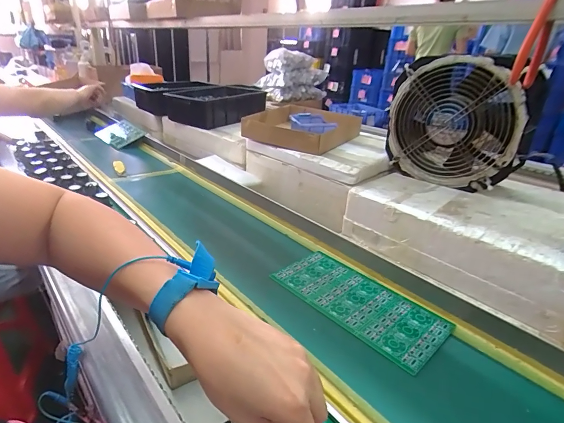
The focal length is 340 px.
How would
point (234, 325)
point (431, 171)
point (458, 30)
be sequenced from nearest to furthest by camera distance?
1. point (234, 325)
2. point (431, 171)
3. point (458, 30)

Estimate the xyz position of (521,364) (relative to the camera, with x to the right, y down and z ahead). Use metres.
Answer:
(0.240, 0.154, 0.369)

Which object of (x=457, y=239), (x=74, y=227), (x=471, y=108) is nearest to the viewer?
(x=74, y=227)

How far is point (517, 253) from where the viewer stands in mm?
462

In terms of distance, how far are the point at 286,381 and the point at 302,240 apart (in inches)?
13.81

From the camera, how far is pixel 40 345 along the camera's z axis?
3.814 ft

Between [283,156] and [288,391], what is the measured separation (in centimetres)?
60.4

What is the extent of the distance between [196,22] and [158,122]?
1.234 ft

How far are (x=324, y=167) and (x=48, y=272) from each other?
0.501 metres

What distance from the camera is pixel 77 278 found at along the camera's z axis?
0.310 m

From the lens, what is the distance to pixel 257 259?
49.9 centimetres

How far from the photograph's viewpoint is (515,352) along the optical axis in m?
0.377

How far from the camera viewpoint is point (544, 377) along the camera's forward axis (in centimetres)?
35.6

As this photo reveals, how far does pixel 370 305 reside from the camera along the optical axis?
0.427 m

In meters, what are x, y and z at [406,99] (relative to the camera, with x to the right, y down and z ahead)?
(0.222, -0.203, 0.642)

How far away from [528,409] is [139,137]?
1.006 m

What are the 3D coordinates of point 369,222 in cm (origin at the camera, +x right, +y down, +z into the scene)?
(15.1, 1.8, 62.0)

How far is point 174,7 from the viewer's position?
3.189 ft

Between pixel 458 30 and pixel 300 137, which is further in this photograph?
pixel 458 30

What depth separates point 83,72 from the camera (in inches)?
62.51

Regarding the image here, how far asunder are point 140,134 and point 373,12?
2.406 ft

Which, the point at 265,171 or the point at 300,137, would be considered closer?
the point at 300,137

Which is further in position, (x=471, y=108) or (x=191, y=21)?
(x=191, y=21)
